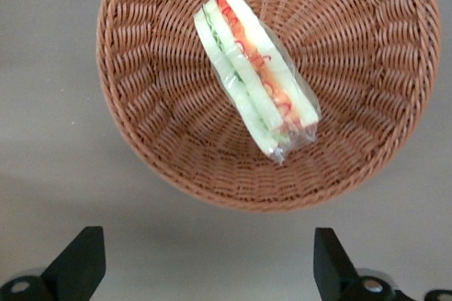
in the frame, does the sandwich sit left or right of the round reddish-brown basket seen at x=126, y=123?
1. right
2. left
1.
The sandwich remains still. In the picture, must the round reddish-brown basket seen at x=126, y=123 travel down or up to get to it?
1. down
2. up
2.
If the camera-carrying gripper advances 20cm, do the fingertips stop short of the point even with the sandwich?
1. Yes
2. No
2.
